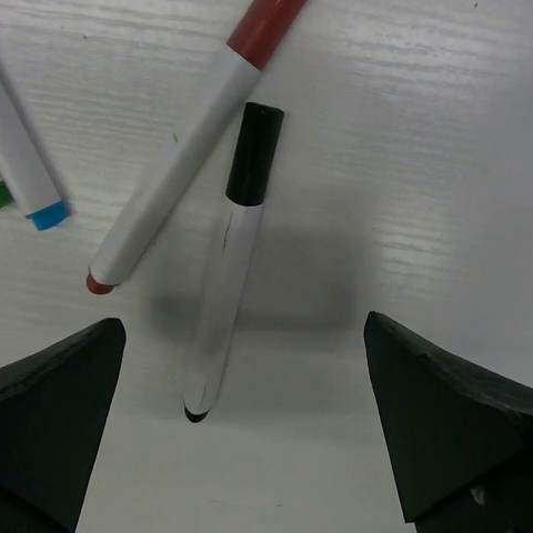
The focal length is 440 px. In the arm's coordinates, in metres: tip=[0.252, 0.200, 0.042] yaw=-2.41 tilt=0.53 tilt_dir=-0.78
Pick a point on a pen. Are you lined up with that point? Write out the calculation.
Pen: at (208, 350)
Spot straight below the gripper: (246, 305)
Gap right in the image ≈ -0.015 m
Gap up in the image ≈ -0.020 m
Image right, in the arm's axes = (cos(yaw), sin(yaw)) = (cos(-2.41), sin(-2.41)) = (-0.744, -0.668)
Image up, in the arm's axes = (-sin(yaw), cos(yaw)) = (0.668, -0.744)
Move = gap right × image right + gap up × image up = -0.015 × (-0.744, -0.668) + (-0.020) × (0.668, -0.744) = (-0.002, 0.025) m
Goal = tip + move = (0.252, 0.200) + (-0.002, 0.025) = (0.250, 0.225) m
Distance to move = √((-0.002)² + 0.025²) = 0.025 m
Lined up (within 0.02 m)? 0.025 ≥ 0.02, so no
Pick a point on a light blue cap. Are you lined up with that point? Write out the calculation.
Light blue cap: at (48, 217)
Spot straight below the gripper: (246, 305)
Gap right in the image ≈ -0.066 m
Gap up in the image ≈ 0.036 m
Image right, in the arm's axes = (cos(yaw), sin(yaw)) = (cos(-2.41), sin(-2.41)) = (-0.744, -0.668)
Image up, in the arm's axes = (-sin(yaw), cos(yaw)) = (0.668, -0.744)
Move = gap right × image right + gap up × image up = -0.066 × (-0.744, -0.668) + 0.036 × (0.668, -0.744) = (0.073, 0.017) m
Goal = tip + move = (0.252, 0.200) + (0.073, 0.017) = (0.325, 0.217) m
Distance to move = √(0.073² + 0.017²) = 0.075 m
Lined up (within 0.02 m)? 0.075 ≥ 0.02, so no
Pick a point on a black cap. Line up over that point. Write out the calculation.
Black cap: at (262, 121)
Spot straight below the gripper: (246, 305)
Gap right in the image ≈ 0.006 m
Gap up in the image ≈ 0.065 m
Image right, in the arm's axes = (cos(yaw), sin(yaw)) = (cos(-2.41), sin(-2.41)) = (-0.744, -0.668)
Image up, in the arm's axes = (-sin(yaw), cos(yaw)) = (0.668, -0.744)
Move = gap right × image right + gap up × image up = 0.006 × (-0.744, -0.668) + 0.065 × (0.668, -0.744) = (0.039, -0.052) m
Goal = tip + move = (0.252, 0.200) + (0.039, -0.052) = (0.291, 0.148) m
Distance to move = √(0.039² + (-0.052)²) = 0.065 m
Lined up before the move (within 0.02 m)? 0.065 ≥ 0.02, so no
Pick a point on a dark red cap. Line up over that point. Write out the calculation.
Dark red cap: at (258, 36)
Spot straight below the gripper: (246, 305)
Gap right in the image ≈ 0.006 m
Gap up in the image ≈ 0.089 m
Image right, in the arm's axes = (cos(yaw), sin(yaw)) = (cos(-2.41), sin(-2.41)) = (-0.744, -0.668)
Image up, in the arm's axes = (-sin(yaw), cos(yaw)) = (0.668, -0.744)
Move = gap right × image right + gap up × image up = 0.006 × (-0.744, -0.668) + 0.089 × (0.668, -0.744) = (0.055, -0.070) m
Goal = tip + move = (0.252, 0.200) + (0.055, -0.070) = (0.307, 0.130) m
Distance to move = √(0.055² + (-0.070)²) = 0.089 m
Lined up before the move (within 0.02 m)? 0.089 ≥ 0.02, so no
